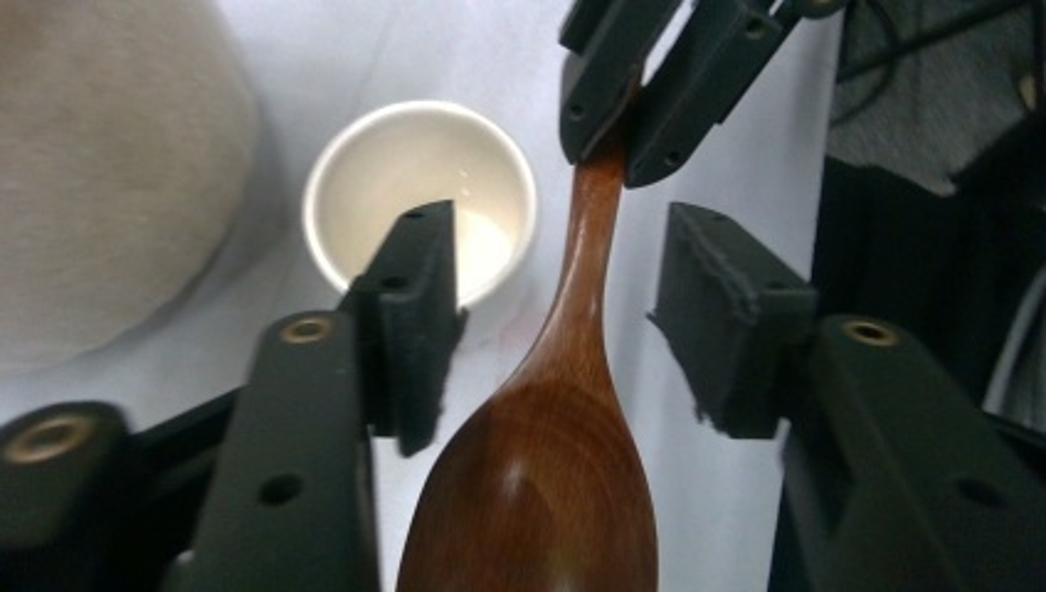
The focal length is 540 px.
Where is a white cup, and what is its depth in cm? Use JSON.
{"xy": [420, 154], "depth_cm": 16.3}
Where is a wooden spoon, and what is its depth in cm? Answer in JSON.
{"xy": [531, 524], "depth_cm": 8.3}
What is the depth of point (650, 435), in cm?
19.7
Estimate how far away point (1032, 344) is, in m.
0.257
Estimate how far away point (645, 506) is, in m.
0.087
